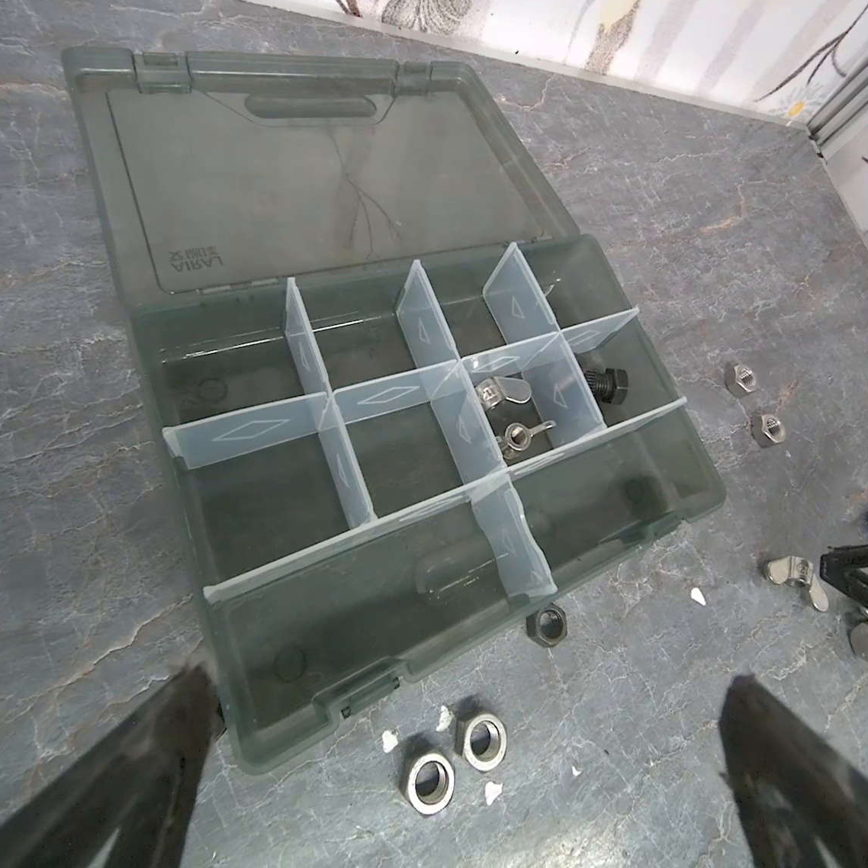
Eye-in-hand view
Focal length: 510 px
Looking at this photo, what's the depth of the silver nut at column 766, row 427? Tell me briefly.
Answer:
About 42.3cm.
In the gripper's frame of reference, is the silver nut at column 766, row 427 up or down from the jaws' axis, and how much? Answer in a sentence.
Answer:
You'd move 11.8cm down.
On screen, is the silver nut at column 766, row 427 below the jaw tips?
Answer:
No.
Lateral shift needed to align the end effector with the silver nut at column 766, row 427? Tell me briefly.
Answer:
25.3cm to the right or so.
